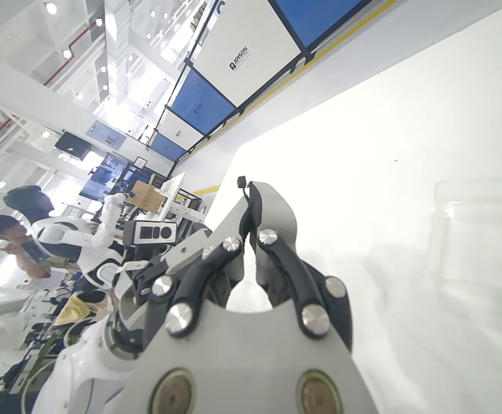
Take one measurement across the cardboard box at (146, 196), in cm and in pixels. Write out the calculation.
True size ≈ 21.9 cm
Opposite edges: (141, 208), (151, 185)
Size in pixels = √((151 − 141)² + (208 − 185)²) = 25 px
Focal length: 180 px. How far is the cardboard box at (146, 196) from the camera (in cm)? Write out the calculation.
Distance = focal length × true size / size in pixels = 180 × 21.9 / 25 = 157.7 cm
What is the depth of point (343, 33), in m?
1.778
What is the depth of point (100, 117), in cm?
427.8
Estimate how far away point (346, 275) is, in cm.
23.3
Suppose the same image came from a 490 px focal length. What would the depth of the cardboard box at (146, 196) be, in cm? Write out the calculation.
Distance = focal length × true size / size in pixels = 490 × 21.9 / 25 = 429.2 cm
